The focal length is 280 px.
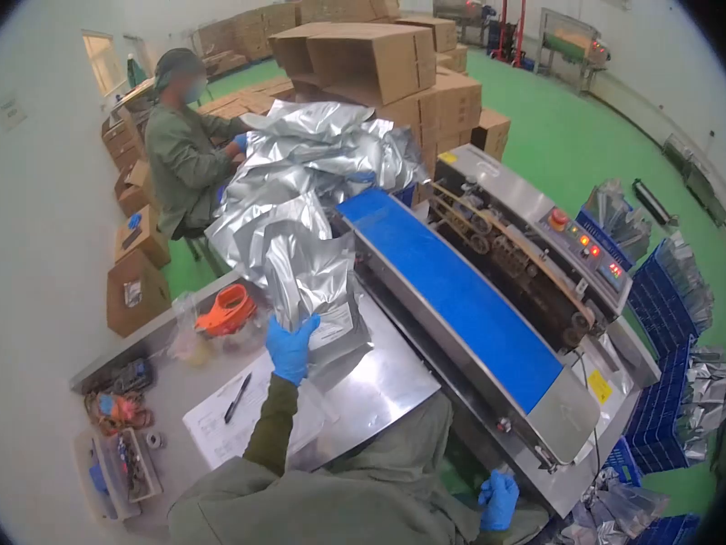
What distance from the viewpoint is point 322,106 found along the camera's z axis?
639 mm

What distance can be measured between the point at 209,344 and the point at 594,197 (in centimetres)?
178.4

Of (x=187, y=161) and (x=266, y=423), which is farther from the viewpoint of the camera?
(x=187, y=161)

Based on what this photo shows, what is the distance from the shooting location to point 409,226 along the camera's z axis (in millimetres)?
641

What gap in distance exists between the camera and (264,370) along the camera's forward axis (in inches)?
23.62

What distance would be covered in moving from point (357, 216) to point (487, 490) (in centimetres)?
65.8

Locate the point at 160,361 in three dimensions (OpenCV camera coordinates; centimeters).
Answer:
(-58.7, 25.7, 62.5)

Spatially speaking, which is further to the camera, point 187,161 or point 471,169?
point 187,161

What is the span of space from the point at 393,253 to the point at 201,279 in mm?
1305

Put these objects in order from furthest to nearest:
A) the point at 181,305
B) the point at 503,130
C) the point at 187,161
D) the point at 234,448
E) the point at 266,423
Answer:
the point at 503,130 > the point at 187,161 > the point at 181,305 > the point at 234,448 > the point at 266,423

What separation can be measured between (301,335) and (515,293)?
521mm

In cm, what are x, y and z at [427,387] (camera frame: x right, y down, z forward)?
(14.9, 25.8, 58.4)

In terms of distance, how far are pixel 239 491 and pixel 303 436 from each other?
0.395 metres

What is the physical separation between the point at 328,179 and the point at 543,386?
2.462 ft

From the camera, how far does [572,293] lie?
429 millimetres

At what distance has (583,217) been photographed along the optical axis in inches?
46.24

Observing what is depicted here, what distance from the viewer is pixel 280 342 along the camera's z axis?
464mm

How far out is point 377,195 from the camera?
71.6 centimetres

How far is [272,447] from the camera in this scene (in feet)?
1.224

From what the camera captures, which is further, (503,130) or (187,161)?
(503,130)

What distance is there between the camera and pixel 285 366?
44.4cm

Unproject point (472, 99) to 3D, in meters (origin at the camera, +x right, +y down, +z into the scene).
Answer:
(0.552, -0.854, 1.113)

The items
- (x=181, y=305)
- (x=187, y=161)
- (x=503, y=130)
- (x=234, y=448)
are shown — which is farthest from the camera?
(x=503, y=130)
